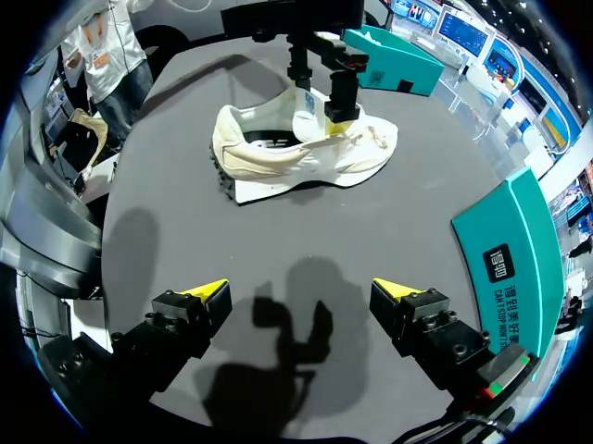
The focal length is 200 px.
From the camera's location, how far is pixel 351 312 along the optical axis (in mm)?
213

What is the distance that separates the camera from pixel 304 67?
0.654 feet

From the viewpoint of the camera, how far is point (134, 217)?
24.1 cm

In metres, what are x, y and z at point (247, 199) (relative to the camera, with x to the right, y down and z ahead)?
(-0.068, -0.020, 0.259)

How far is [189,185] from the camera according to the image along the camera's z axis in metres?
0.272

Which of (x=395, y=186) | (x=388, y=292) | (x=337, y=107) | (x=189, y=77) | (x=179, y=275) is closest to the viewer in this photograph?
(x=388, y=292)

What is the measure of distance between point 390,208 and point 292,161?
166mm

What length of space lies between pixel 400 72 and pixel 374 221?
17.99 inches

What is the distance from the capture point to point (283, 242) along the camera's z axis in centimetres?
24.6

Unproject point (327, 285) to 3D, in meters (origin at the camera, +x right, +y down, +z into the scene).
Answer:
(0.036, 0.087, 0.227)

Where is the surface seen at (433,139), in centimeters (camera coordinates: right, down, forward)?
(32.7, -18.1, 36.9)

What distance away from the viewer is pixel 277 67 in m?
0.453

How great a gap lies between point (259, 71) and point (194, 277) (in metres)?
0.529

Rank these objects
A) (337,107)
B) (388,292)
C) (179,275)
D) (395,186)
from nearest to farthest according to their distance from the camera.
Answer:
(388,292) < (337,107) < (179,275) < (395,186)

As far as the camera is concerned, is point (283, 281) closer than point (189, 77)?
Yes

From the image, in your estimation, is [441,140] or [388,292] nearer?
[388,292]

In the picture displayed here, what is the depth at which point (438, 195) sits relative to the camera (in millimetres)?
297

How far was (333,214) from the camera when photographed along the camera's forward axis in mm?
267

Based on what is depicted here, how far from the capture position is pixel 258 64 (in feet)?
1.513

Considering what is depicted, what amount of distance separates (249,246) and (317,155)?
14.1 centimetres

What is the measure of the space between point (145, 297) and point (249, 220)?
19.5cm

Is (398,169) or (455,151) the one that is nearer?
(398,169)

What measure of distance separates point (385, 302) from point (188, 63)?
86.8 cm
